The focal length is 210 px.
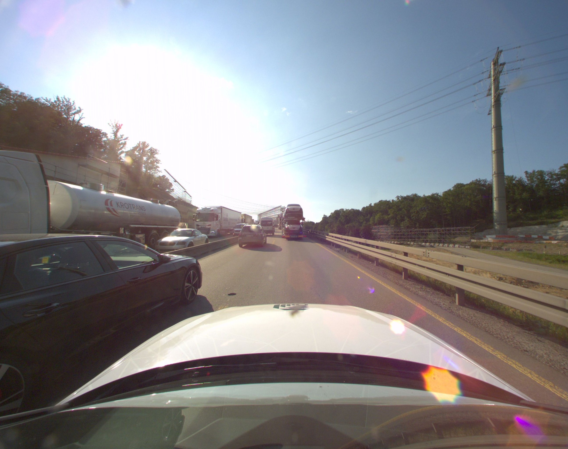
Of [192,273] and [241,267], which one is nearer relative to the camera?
[192,273]

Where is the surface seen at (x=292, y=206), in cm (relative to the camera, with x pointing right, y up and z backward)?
(48, 172, -2173)

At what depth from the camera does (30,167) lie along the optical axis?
277 inches

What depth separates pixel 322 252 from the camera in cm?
1180

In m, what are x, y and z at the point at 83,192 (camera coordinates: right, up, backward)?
(-8.87, 1.32, -9.21)

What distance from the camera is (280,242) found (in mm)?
18582

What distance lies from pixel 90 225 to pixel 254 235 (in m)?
8.39

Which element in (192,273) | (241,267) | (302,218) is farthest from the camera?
(302,218)

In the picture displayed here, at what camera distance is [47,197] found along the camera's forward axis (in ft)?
24.5

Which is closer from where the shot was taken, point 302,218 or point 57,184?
point 57,184

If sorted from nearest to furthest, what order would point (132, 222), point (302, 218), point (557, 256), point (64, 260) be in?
point (64, 260) < point (132, 222) < point (302, 218) < point (557, 256)

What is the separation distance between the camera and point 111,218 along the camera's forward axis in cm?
1059

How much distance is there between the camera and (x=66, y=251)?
6.94 ft

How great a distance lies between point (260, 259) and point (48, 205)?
782 cm

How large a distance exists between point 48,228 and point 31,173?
1.90 meters

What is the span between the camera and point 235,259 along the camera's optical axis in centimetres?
952

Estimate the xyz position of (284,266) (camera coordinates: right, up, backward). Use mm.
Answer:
(-141, -1573, -7759)

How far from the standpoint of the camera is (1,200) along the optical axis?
630cm

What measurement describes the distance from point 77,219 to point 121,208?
7.59ft

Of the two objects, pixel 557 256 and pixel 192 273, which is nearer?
pixel 192 273

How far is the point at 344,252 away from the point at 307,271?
18.4 feet

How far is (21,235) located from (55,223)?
9116 mm

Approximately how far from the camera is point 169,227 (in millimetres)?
15347
